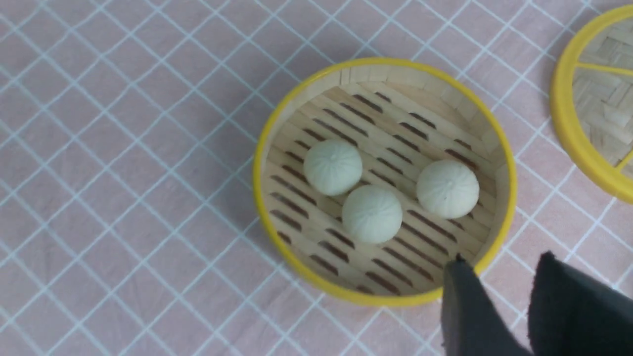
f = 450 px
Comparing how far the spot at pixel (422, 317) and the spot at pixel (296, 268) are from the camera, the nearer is the spot at pixel (296, 268).
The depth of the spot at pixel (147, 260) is 42.9 cm.
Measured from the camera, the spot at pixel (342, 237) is 40.4 cm away.
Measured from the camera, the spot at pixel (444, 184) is 37.4 cm away.
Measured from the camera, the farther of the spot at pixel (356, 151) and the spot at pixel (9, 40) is the spot at pixel (9, 40).
